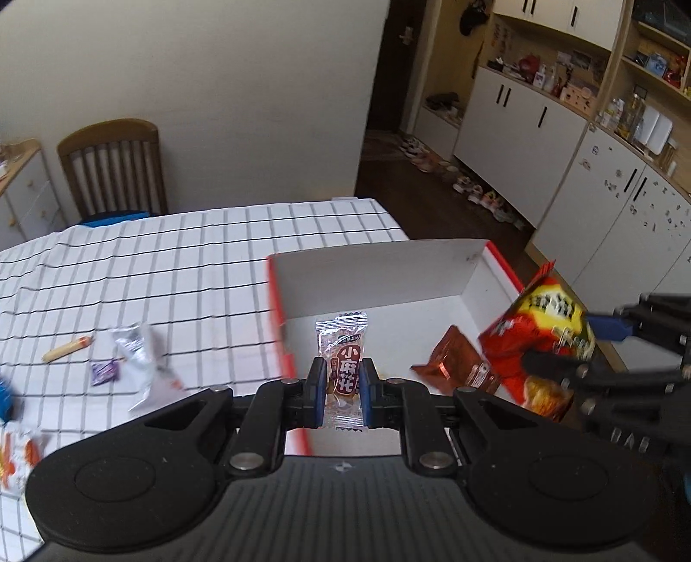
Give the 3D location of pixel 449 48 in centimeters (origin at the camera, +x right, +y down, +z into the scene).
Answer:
(97.0, -217.3, 221.3)

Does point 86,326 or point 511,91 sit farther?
point 511,91

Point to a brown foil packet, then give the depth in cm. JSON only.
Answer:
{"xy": [457, 368], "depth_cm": 33.4}

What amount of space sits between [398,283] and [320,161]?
3.340ft

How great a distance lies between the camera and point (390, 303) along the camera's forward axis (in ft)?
1.43

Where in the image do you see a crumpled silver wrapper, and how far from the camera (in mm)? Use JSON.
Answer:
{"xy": [138, 350], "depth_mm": 308}

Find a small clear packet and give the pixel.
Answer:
(343,368)

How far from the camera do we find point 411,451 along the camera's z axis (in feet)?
0.20

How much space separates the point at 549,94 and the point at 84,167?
2.71 metres

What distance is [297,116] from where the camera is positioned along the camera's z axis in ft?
3.56

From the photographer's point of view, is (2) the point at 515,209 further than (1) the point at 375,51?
Yes

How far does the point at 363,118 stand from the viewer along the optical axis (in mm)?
1178

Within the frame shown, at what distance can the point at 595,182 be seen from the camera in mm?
1292

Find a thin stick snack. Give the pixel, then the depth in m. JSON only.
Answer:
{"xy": [67, 349], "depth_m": 0.304}

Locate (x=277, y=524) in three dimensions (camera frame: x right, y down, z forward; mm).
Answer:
(-11, 39, 43)

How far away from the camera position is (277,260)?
0.33 meters

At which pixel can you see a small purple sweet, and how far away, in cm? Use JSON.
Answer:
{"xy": [104, 370], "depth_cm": 29.9}

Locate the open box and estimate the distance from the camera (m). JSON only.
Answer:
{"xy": [380, 276], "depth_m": 0.391}

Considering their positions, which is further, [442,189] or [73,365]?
[442,189]

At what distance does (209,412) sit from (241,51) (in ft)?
3.78

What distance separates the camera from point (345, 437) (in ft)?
1.01

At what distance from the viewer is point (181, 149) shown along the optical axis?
1.01 meters

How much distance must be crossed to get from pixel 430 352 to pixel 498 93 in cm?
220.7
